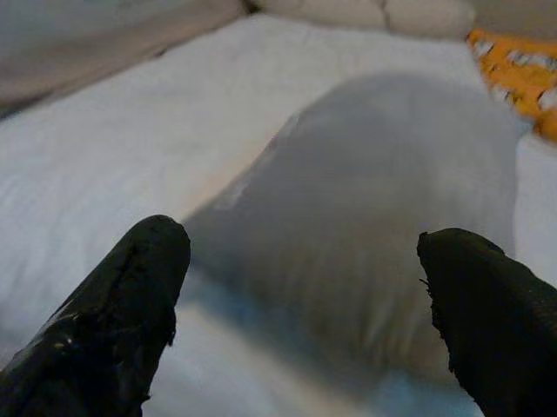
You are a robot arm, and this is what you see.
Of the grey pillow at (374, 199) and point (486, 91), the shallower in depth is the grey pillow at (374, 199).
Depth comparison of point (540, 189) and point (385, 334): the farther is point (540, 189).
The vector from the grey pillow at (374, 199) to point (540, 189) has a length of 392mm.
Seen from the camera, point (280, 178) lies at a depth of 266mm.
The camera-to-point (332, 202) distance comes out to 236mm.
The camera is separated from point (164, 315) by 79mm.
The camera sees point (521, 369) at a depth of 63mm.
